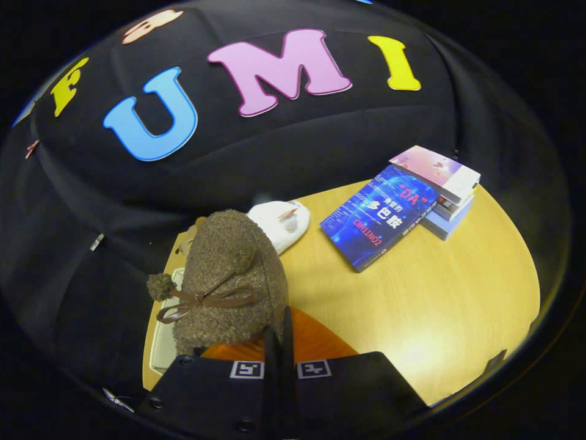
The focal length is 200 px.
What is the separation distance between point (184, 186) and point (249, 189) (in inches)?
9.82

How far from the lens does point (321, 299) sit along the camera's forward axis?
1.304ft

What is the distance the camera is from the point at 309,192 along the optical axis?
29.39 inches

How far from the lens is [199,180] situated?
2.141ft

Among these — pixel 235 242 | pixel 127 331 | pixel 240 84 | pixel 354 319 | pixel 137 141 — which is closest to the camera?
pixel 235 242

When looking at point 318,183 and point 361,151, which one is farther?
point 318,183

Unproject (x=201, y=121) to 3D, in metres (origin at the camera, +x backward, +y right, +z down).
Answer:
(-0.499, -0.272, -0.350)

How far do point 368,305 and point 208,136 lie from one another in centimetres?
67.8

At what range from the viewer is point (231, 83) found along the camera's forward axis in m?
0.425

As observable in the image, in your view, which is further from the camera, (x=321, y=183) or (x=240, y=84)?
(x=321, y=183)

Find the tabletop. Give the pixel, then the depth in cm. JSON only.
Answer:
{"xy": [433, 305], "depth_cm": 29.0}

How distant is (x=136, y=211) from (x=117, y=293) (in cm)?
46.9

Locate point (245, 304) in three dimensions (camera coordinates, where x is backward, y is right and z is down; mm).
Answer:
(-113, -29, 60)

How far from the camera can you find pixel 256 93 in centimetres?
46.4

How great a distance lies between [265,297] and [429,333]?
0.356 m

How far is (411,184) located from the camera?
0.427 metres

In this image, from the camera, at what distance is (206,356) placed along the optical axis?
70 mm

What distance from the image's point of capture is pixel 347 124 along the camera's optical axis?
56.7 cm
